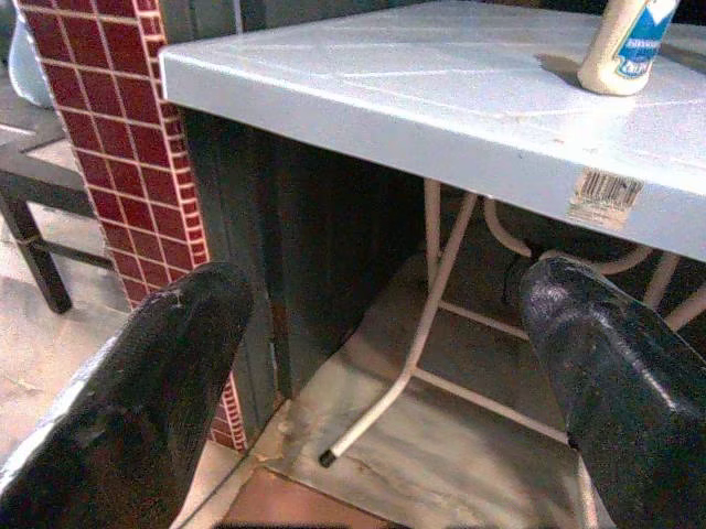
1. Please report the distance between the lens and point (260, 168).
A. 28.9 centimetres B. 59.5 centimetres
B.
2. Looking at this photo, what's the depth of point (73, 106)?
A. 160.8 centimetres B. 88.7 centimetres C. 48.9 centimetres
C.
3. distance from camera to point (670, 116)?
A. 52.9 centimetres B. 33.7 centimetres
B.
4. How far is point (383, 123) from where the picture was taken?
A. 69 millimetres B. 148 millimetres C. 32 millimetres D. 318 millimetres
D.
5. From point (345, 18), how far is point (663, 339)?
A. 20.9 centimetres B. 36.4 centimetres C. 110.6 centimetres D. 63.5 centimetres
D.
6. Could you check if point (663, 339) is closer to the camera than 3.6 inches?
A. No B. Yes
B.
